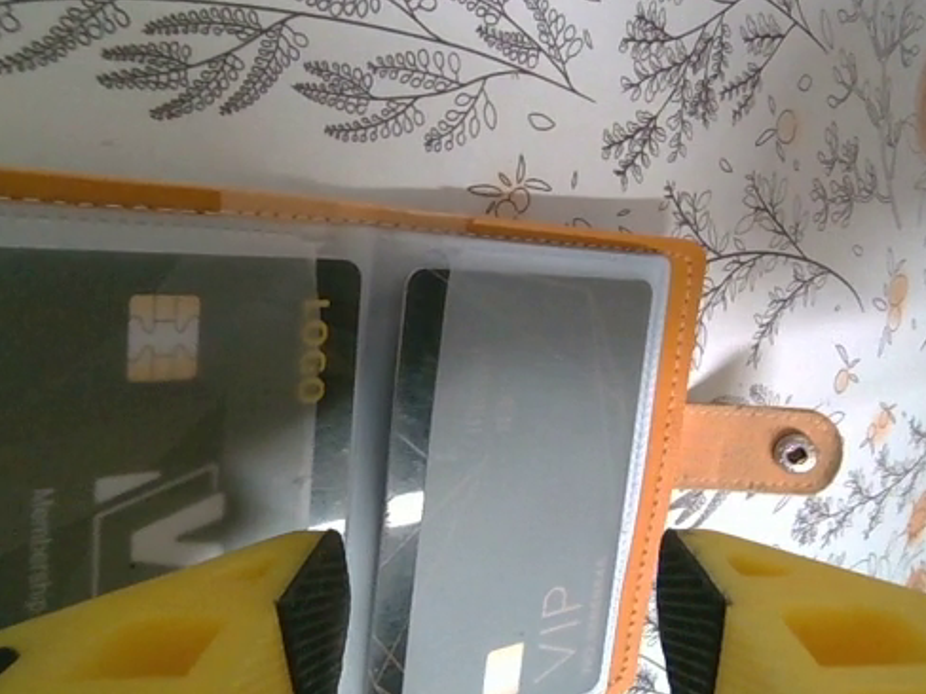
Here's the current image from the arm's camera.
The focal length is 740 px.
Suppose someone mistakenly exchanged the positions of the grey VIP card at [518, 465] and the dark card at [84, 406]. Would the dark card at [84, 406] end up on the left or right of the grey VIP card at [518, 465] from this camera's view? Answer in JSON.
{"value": "right"}
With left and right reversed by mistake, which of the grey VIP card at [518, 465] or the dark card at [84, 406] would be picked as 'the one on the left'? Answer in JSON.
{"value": "the grey VIP card"}
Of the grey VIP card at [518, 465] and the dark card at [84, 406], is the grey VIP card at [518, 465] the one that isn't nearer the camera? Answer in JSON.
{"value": "yes"}
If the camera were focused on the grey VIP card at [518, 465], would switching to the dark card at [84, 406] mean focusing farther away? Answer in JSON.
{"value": "no"}
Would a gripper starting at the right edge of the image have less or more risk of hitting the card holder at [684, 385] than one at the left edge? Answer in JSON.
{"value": "more"}
